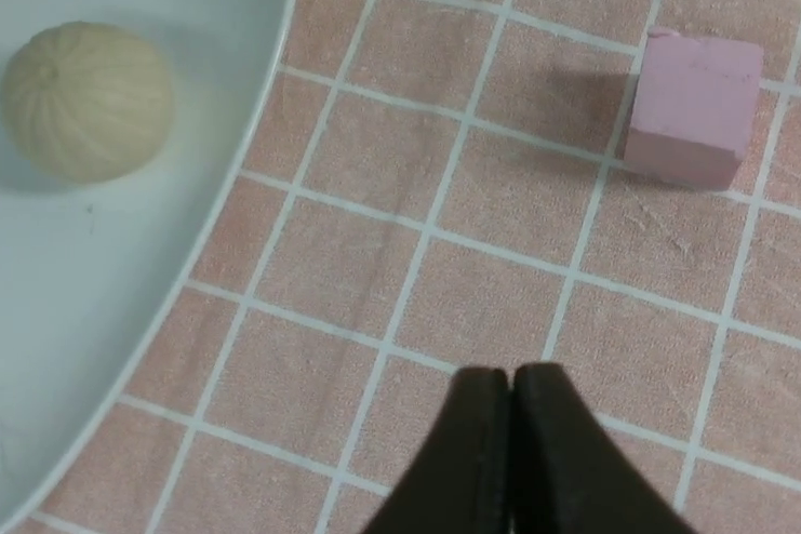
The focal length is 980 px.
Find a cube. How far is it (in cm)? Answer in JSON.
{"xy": [702, 72], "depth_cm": 28.6}
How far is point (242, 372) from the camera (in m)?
0.305
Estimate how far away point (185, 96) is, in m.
0.333
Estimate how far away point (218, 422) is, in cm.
30.1
